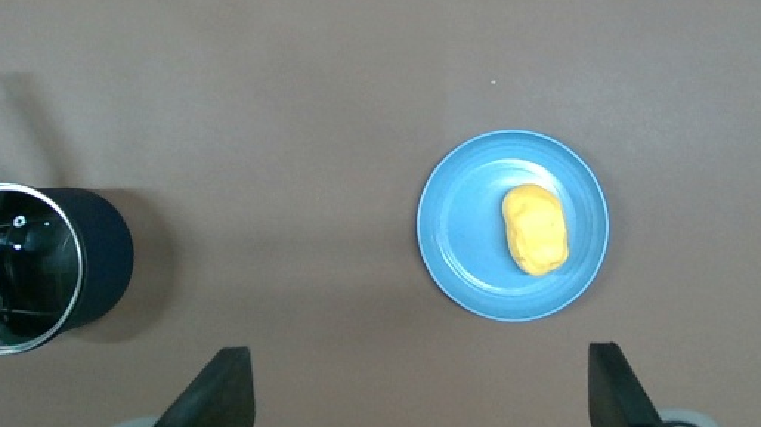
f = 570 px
If claim one is that the light-blue plate seen at (460, 222) is narrower than the yellow potato seen at (535, 222) and claim two is that the light-blue plate seen at (460, 222) is wider than the yellow potato seen at (535, 222), which is mistaken, claim two or claim one? claim one
Should the robot plan a wider path for the light-blue plate seen at (460, 222) than for the yellow potato seen at (535, 222)? yes
